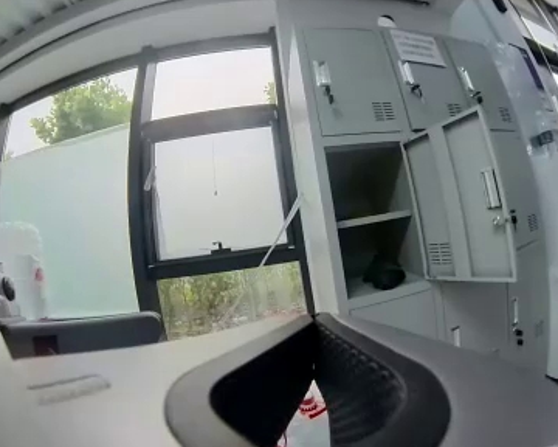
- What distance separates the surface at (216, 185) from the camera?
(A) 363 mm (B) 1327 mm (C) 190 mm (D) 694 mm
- B
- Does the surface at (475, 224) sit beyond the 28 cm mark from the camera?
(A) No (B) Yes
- B
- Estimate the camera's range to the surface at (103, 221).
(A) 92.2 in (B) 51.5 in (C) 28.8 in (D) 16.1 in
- B
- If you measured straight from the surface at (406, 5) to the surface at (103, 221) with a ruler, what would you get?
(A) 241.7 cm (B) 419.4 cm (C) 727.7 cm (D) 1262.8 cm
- A
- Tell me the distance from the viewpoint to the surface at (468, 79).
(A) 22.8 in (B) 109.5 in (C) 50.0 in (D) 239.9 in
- A
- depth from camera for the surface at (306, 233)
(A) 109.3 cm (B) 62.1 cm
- A
